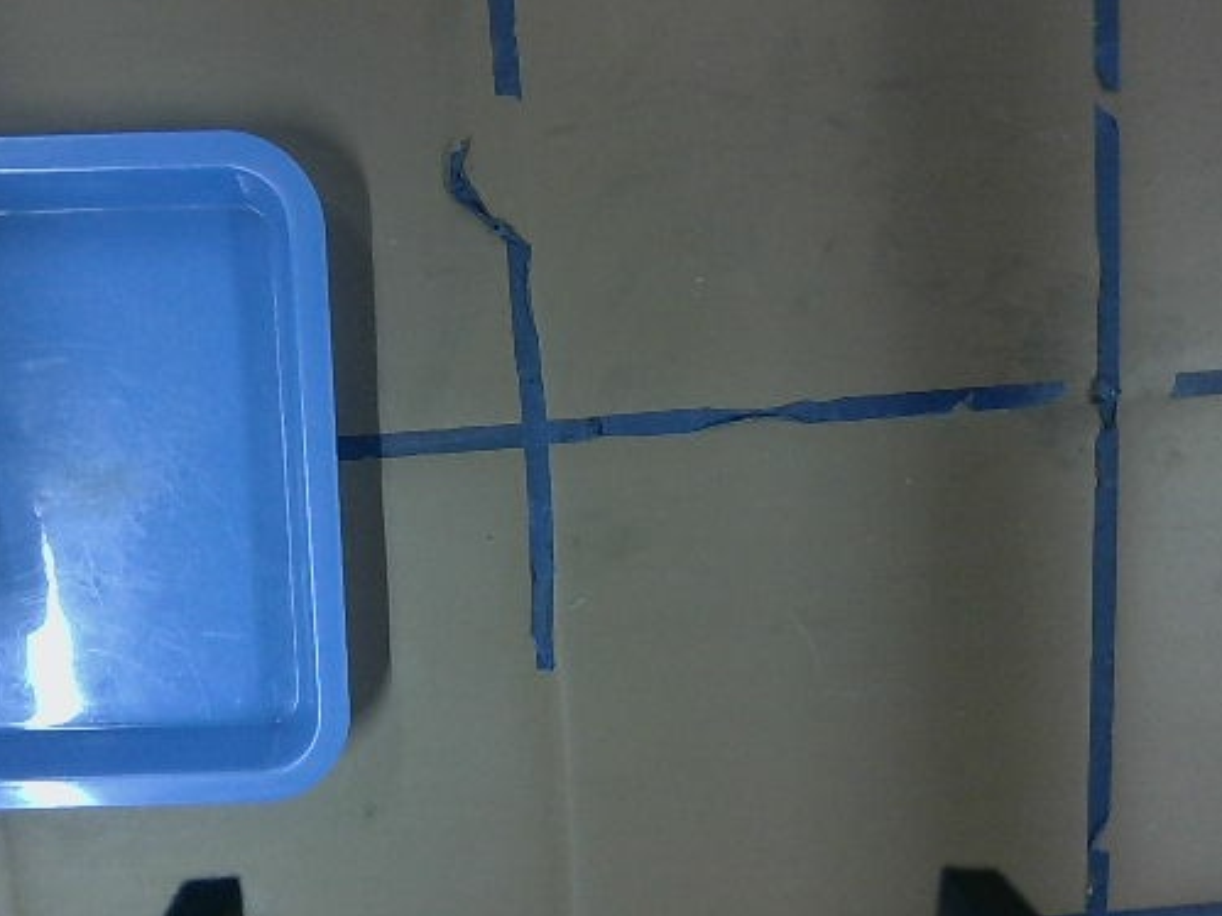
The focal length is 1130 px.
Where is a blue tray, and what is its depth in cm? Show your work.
Position in the image: (79, 326)
Endpoints: (13, 140), (30, 803)
Size in the image = sqrt((30 - 13)^2 + (803 - 140)^2) = 663 px
Physical size: about 26.2 cm
Depth = focal length * physical size / size in the image = 1130 * 26.2 / 663 = 44.7 cm
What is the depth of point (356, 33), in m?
0.444
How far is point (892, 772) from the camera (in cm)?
49.5
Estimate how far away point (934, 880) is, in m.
0.503
